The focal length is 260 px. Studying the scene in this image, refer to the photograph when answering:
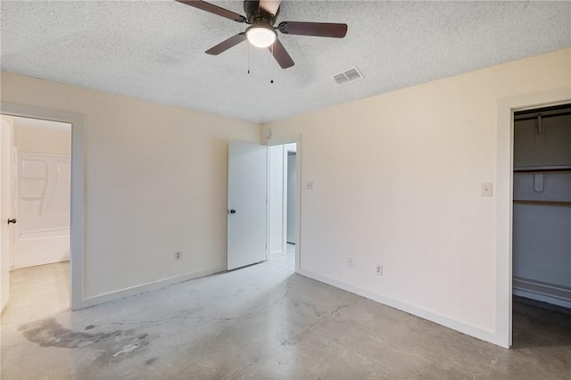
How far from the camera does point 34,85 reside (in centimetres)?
260

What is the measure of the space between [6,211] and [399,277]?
443 centimetres

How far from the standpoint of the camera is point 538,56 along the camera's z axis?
210 cm

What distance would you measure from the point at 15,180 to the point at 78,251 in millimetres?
2743

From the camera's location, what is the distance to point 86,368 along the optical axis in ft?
6.28

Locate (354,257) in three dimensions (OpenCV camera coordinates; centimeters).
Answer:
(89, 86, 333)

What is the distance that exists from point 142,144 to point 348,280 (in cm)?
316

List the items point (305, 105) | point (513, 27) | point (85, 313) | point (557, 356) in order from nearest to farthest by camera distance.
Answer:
point (513, 27), point (557, 356), point (85, 313), point (305, 105)

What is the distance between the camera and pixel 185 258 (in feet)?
12.2

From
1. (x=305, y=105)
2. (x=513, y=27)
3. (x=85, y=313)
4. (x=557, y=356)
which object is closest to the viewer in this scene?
(x=513, y=27)

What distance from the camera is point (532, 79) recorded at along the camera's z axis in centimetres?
213

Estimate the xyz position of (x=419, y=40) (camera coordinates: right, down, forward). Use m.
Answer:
(1.00, -1.11, 1.94)

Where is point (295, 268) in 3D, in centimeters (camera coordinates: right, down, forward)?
(16, 122, 404)

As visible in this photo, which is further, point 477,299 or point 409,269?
point 409,269

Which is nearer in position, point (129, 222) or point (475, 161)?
point (475, 161)

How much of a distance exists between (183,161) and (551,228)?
4.75 metres

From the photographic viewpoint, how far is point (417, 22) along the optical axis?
173cm

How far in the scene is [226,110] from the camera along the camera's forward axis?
3.77 m

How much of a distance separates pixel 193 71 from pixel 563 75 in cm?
308

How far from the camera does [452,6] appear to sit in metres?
1.58

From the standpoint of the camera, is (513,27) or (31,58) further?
(31,58)

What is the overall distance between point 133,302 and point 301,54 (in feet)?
10.5

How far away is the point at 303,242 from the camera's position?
3.94m
